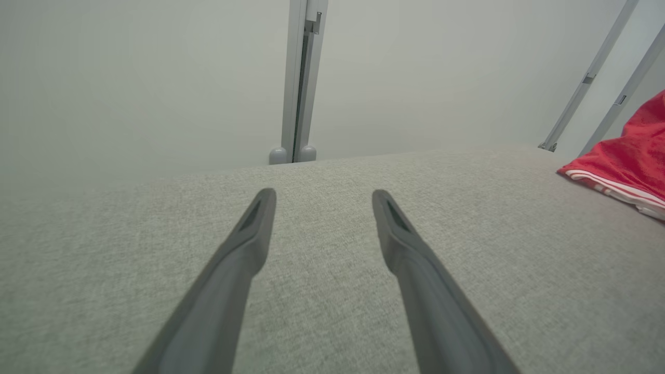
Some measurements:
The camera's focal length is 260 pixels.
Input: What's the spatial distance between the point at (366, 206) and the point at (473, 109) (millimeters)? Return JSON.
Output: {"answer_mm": 715}
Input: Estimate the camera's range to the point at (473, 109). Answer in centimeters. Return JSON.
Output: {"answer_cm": 76.5}
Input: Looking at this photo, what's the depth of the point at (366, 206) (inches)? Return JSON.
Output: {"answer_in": 8.7}
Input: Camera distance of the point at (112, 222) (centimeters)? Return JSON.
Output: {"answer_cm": 17.8}
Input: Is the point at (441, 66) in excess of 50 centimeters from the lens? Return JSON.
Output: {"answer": true}
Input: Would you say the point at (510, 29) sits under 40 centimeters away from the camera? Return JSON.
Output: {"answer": false}
